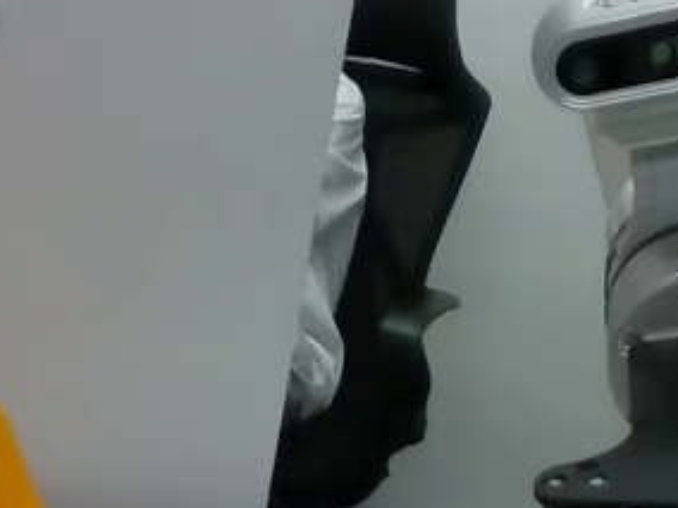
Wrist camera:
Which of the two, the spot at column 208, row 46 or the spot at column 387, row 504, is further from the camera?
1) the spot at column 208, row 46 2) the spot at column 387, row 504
2
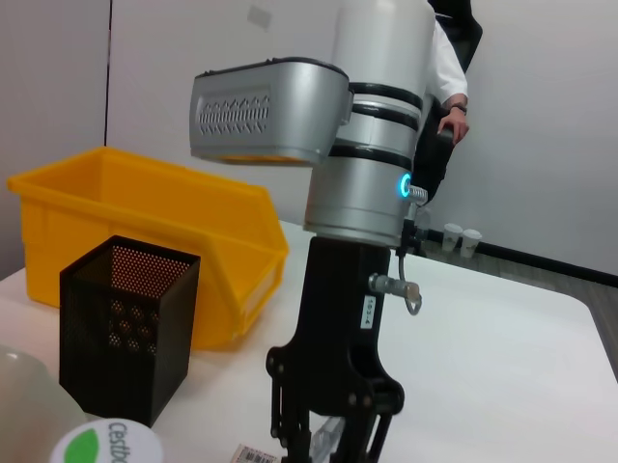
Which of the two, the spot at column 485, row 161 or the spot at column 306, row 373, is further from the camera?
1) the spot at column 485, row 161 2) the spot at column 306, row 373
1
